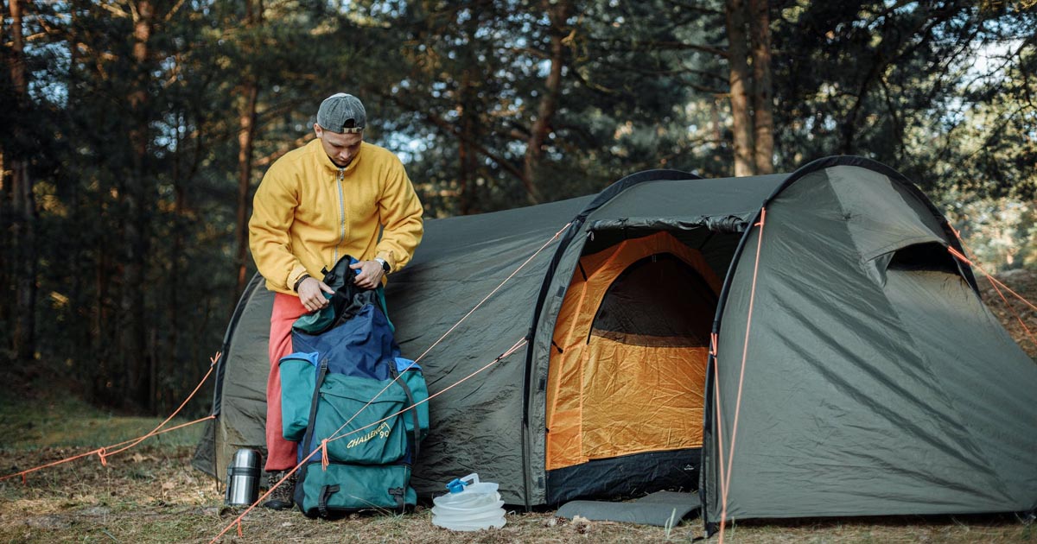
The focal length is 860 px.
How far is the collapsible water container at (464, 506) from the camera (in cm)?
413.3
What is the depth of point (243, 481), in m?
4.547
